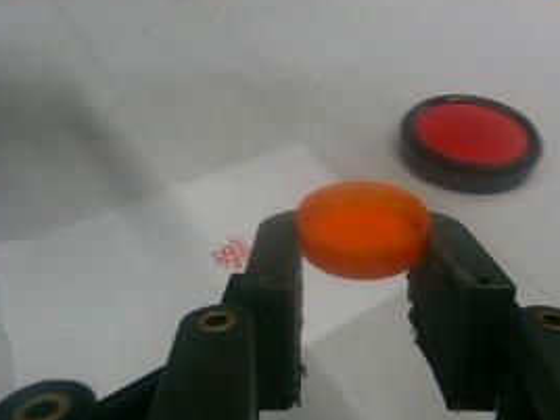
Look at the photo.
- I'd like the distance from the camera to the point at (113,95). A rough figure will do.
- 28 centimetres
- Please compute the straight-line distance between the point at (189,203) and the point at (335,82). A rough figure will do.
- 13 centimetres
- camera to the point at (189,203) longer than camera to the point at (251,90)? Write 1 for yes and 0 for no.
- 0
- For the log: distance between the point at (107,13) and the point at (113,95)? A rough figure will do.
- 13 centimetres
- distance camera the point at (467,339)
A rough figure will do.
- 7 centimetres
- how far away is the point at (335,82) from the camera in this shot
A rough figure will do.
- 28 centimetres
